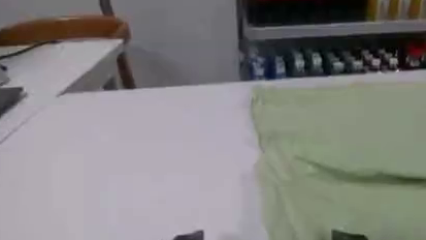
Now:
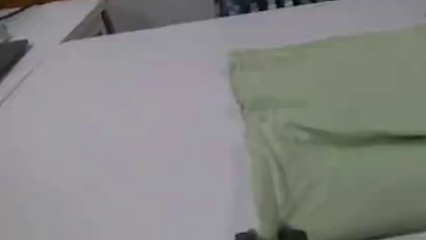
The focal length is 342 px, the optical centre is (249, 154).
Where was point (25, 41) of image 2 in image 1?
[19, 89]
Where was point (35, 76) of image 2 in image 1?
[14, 139]
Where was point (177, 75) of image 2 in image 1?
[195, 161]
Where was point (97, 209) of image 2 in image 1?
out of view
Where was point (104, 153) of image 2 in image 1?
out of view
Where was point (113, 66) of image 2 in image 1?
[114, 137]
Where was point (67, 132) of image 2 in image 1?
out of view
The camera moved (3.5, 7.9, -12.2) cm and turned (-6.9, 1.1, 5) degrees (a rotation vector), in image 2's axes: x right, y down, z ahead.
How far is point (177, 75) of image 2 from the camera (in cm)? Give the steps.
In image 1: (195, 161)
Lens distortion: small
Without the rotation = (195, 161) rotated by (6.9, -1.1, -5) degrees = (187, 125)
Parallax in y = 125 - 75 = 50 px
Pixels from centre = 125 - 154 = -29 px
Depth = (focal length * move down - pixels from centre * move ahead) / parallax = (342 * 7.9 - (-29) * (-12.2)) / 50 = (2701.8 - 353.8) / 50 = 2348 / 50 = 47.0 cm
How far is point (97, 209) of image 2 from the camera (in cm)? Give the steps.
In image 1: out of view, so can't triangulate
Depth: about 28.0 cm
